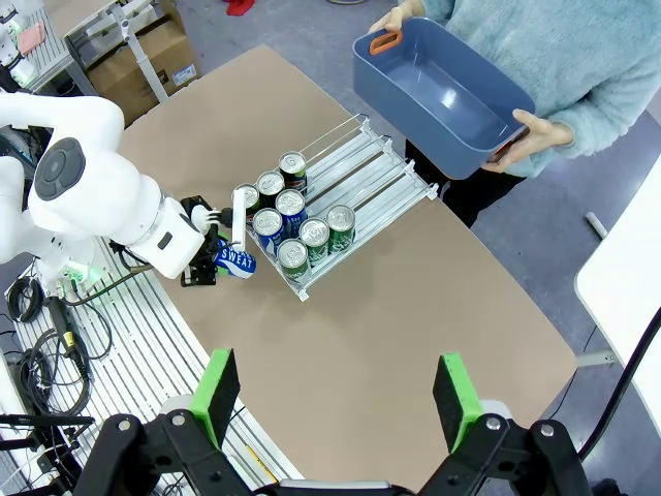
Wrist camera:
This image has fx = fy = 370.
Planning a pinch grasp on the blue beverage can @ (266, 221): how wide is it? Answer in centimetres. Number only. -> 4.6
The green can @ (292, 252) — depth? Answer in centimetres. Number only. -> 61.7
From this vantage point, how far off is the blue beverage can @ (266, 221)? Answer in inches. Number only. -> 24.9
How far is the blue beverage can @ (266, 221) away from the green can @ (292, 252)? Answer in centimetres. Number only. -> 7.3
